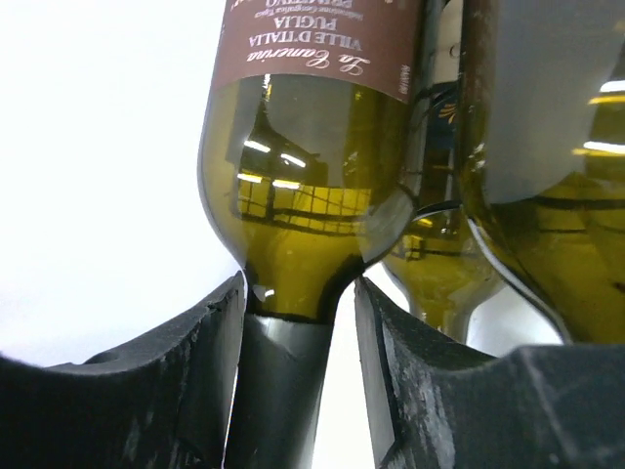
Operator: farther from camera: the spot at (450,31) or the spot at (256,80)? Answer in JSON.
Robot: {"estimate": "spot at (450,31)"}
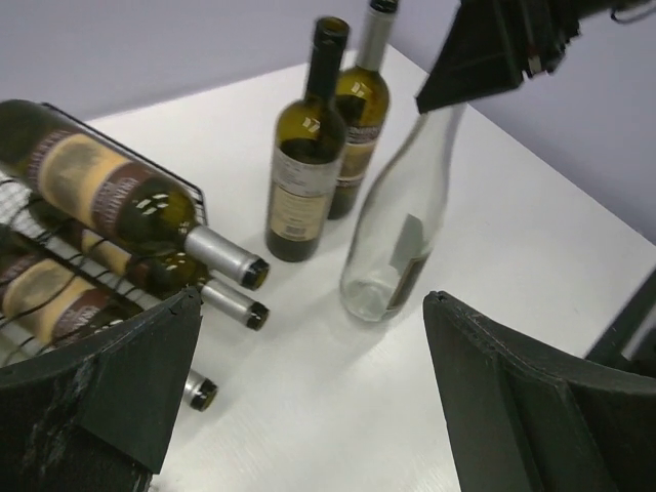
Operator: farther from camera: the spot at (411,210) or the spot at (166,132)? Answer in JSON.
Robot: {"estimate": "spot at (166,132)"}
